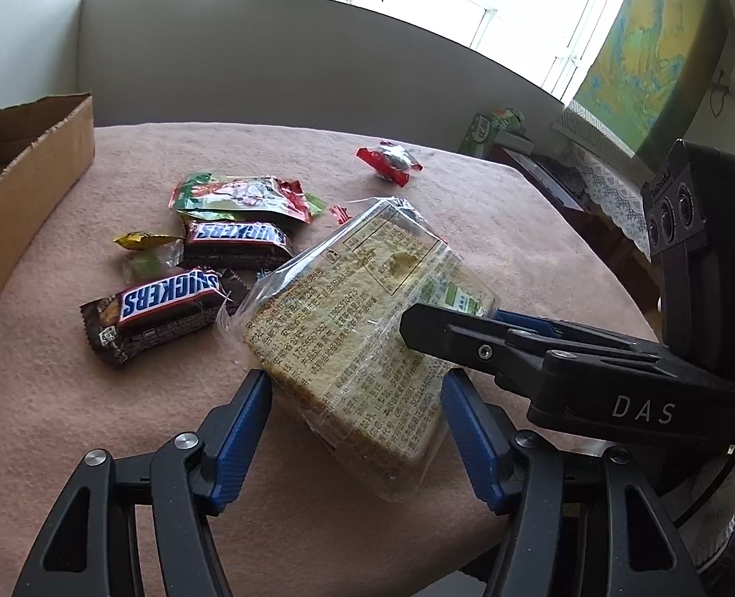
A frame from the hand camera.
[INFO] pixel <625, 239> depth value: 115 cm.
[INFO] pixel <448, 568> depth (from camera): 11 cm.
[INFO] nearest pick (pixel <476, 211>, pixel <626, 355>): Pixel <626, 355>.
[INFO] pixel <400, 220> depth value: 16 cm.
